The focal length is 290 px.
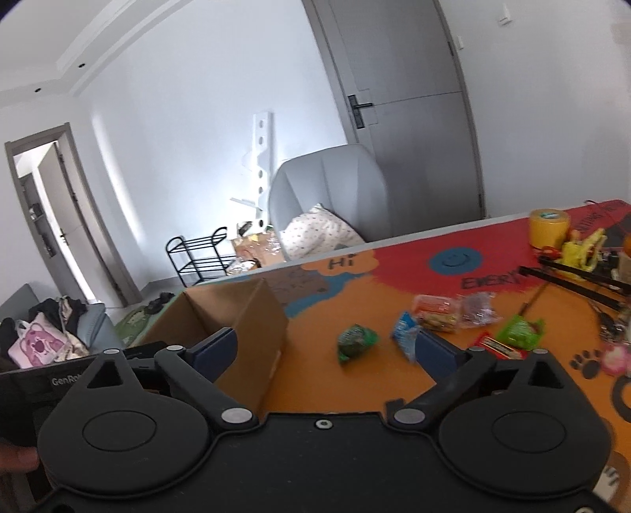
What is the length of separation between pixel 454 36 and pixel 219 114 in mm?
1748

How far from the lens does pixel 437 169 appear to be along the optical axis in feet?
6.17

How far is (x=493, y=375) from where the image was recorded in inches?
2.92

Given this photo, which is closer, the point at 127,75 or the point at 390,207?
the point at 390,207

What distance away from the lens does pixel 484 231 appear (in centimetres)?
53.2

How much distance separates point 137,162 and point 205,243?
1.01m

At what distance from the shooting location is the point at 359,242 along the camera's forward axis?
111.1 centimetres

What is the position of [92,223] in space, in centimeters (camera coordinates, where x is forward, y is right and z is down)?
(226.9, -232.9, -37.5)

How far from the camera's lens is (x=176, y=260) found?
8.343ft

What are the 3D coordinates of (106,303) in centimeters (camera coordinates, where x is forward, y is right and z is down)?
(275.4, -256.9, 50.5)

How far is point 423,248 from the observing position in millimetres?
548

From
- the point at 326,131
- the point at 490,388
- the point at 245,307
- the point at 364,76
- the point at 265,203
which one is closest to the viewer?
the point at 490,388

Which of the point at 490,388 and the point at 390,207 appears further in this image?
the point at 390,207

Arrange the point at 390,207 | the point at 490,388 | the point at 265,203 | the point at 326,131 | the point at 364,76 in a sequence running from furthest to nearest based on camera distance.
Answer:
1. the point at 265,203
2. the point at 326,131
3. the point at 364,76
4. the point at 390,207
5. the point at 490,388

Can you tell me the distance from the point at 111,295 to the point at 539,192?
3.77 meters

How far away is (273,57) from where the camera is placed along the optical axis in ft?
5.44

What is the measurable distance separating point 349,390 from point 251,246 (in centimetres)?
177.9

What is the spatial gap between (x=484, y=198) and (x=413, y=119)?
2.521ft

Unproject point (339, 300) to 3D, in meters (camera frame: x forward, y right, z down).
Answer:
(0.481, 0.025, 0.065)

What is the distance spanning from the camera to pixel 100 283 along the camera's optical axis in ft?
8.56

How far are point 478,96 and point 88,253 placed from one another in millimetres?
3756

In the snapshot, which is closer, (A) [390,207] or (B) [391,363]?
(B) [391,363]

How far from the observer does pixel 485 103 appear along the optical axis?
134.9 centimetres
